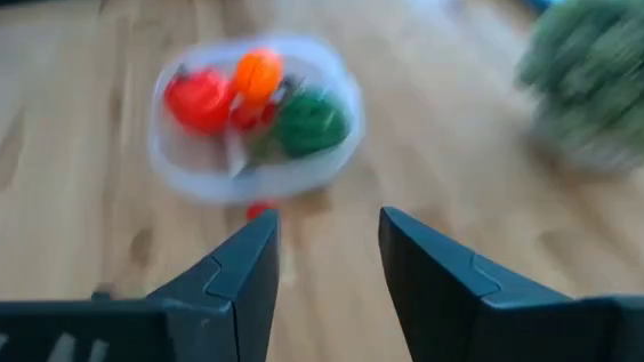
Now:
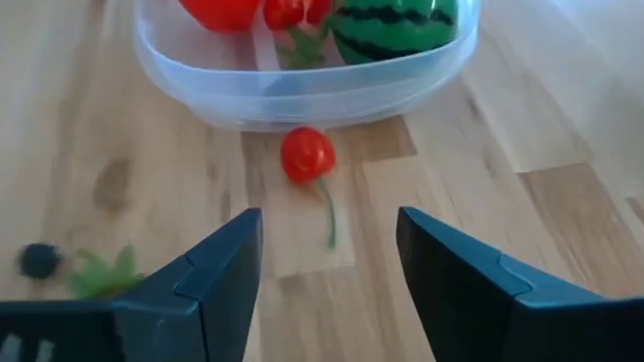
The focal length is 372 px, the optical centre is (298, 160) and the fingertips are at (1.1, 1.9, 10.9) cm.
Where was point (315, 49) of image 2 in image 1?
[266, 143]
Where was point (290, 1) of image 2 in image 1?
[247, 113]
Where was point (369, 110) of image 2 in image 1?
[301, 183]
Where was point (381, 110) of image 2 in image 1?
[309, 182]
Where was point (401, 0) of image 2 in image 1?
[310, 121]
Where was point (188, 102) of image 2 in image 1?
[185, 189]
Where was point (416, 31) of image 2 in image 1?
[322, 137]
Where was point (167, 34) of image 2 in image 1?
[170, 144]
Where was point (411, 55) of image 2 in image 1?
[322, 149]
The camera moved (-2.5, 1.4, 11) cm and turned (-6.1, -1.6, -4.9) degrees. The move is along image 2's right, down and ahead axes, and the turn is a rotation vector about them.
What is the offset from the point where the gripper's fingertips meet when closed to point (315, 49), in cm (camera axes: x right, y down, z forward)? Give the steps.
Match in image 1: (266, 143)
Lens distortion: small
Without the rotation = (266, 143) rotated by (6.1, 1.6, 4.9) degrees = (279, 101)
Disparity in y = 101 - 49 = 52 px
Pixels from centre = 101 - 160 = -59 px
Depth = (focal length · move down - pixels from centre · move ahead) / disparity = (372 · 1.4 - (-59) · 11) / 52 = (520.8 - (-649)) / 52 = 1169.8 / 52 = 22.5 cm
Right of the camera = (x - centre x) · depth / focal length = (315 - 298) · 22.5 / 372 = 1.0 cm
Down from the camera = (y - centre y) · depth / focal length = (49 - 160) · 22.5 / 372 = -6.7 cm
Offset = (right, down, depth) - fingertips = (1.0, -6.7, 22.5) - (1.1, 1.9, 10.9) = (-0.1, -8.6, 11.6) cm
Would closing now pinch that exact spot? no
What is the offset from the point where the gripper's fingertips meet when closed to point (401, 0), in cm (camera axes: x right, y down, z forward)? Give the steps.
Match in image 1: (310, 121)
Lens distortion: small
Without the rotation = (310, 121) rotated by (6.1, 1.6, 4.9) degrees = (326, 82)
Disparity in y = 82 - 0 = 82 px
Pixels from centre = 82 - 160 = -78 px
Depth = (focal length · move down - pixels from centre · move ahead) / disparity = (372 · 1.4 - (-78) · 11) / 82 = (520.8 - (-858)) / 82 = 1378.8 / 82 = 16.8 cm
Right of the camera = (x - centre x) · depth / focal length = (401 - 298) · 16.8 / 372 = 4.7 cm
Down from the camera = (y - centre y) · depth / focal length = (0 - 160) · 16.8 / 372 = -7.2 cm
Offset = (right, down, depth) - fingertips = (4.7, -7.2, 16.8) - (1.1, 1.9, 10.9) = (3.6, -9.1, 5.9) cm
Would closing now pinch that exact spot? no
